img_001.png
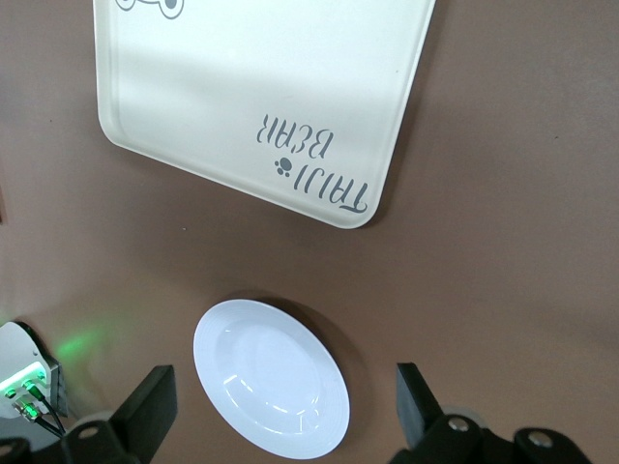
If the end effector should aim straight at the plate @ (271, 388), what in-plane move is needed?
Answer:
Needs 3.8 centimetres to the left and 17.4 centimetres down to point at the plate @ (271, 388).
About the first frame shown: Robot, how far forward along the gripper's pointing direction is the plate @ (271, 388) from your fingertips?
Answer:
29.6 centimetres.
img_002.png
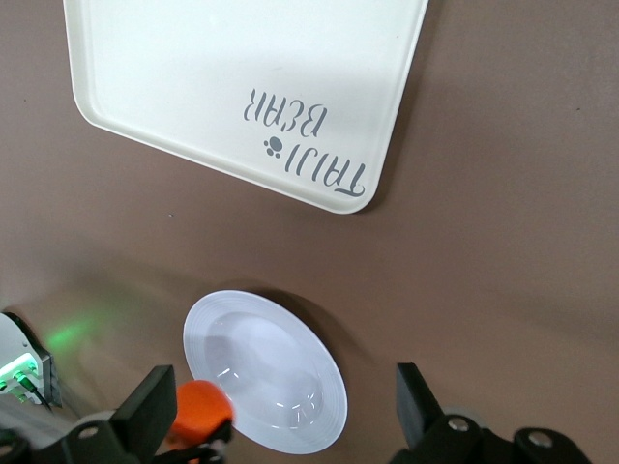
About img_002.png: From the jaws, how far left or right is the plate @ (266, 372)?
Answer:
Roughly 4.1 centimetres to the left for the plate @ (266, 372).
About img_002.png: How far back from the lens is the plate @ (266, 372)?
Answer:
The camera is 45.2 centimetres from the plate @ (266, 372).
